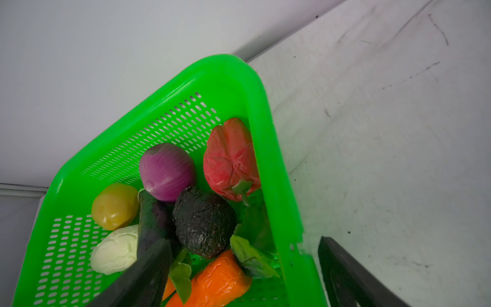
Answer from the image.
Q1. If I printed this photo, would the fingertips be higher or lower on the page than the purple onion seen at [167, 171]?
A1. lower

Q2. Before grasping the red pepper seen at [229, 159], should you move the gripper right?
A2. no

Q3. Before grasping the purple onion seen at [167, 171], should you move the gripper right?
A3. no

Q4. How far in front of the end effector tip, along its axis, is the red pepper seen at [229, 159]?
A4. 8.3 cm

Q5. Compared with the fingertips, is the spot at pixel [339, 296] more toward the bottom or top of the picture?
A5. bottom

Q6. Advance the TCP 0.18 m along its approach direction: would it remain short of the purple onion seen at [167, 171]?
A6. no

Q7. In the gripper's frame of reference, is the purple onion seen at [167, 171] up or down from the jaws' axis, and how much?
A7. 2.4 cm down

